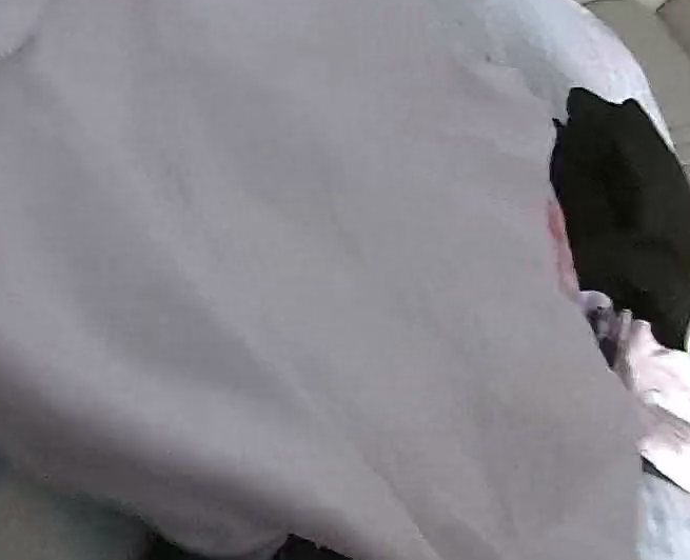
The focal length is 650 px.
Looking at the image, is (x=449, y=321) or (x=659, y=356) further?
(x=659, y=356)

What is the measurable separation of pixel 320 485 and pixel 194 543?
2.4 centimetres

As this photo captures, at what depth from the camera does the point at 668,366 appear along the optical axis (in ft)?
1.79

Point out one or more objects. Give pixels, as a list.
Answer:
- white garment (192, 158)

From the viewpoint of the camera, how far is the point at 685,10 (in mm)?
1340

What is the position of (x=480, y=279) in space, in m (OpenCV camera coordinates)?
(0.055, -0.001, 0.257)

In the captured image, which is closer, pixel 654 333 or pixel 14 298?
pixel 14 298

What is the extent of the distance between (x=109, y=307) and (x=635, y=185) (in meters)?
0.58

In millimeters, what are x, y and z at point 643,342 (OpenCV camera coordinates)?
(264, 46, 527)

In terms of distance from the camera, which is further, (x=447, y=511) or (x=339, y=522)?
(x=447, y=511)

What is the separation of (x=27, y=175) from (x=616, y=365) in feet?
1.68

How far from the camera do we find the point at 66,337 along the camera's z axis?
89mm

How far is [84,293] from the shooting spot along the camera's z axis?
0.10 meters

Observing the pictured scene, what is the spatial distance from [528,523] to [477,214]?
13.4cm

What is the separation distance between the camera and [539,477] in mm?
246

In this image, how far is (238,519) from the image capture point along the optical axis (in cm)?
10.0

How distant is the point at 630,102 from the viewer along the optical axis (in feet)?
2.06

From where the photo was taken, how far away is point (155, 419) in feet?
0.31
